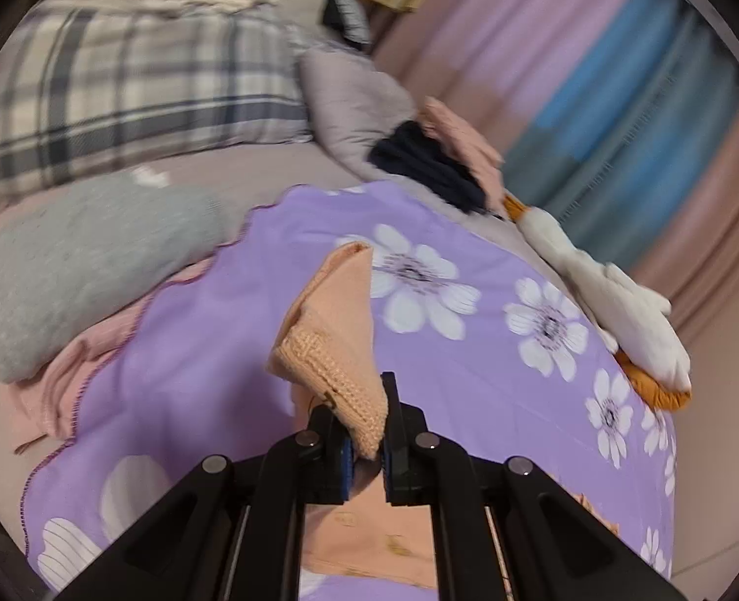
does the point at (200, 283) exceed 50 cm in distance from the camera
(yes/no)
No.
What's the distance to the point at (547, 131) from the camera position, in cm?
98.5 cm.
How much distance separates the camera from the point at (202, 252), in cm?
22.8 cm.
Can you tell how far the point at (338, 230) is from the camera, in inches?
16.9 in.
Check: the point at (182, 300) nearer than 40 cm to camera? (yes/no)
Yes.
